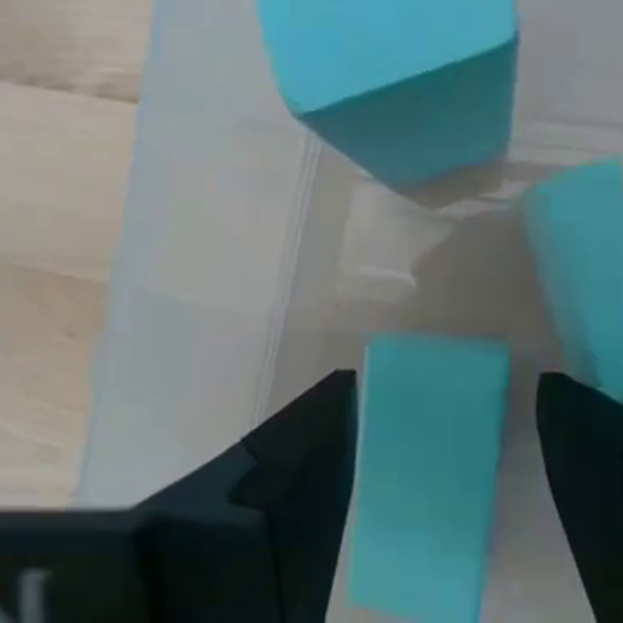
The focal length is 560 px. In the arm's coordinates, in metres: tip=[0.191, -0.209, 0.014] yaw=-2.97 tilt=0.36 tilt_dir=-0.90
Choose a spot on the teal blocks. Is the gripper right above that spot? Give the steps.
Teal blocks: pixel (416, 468)
Spot straight below the gripper: (449, 401)
Error right in the picture ≈ -0.006 m
Error up in the picture ≈ -0.010 m
Picture right, in the arm's axes = (cos(yaw), sin(yaw)) = (cos(-2.97), sin(-2.97)) = (-0.985, -0.171)
Picture up, in the arm's axes = (-sin(yaw), cos(yaw)) = (0.171, -0.985)
Move = error right · picture right + error up · picture up = -0.006 · (-0.985, -0.171) + (-0.010) · (0.171, -0.985) = (0.004, 0.011) m
Goal = tip + move = (0.191, -0.209) + (0.004, 0.011) = (0.195, -0.198) m
Length of the move = √(0.004² + 0.011²) = 0.012 m
Lined up (within 0.02 m)? 0.012 < 0.02, so yes
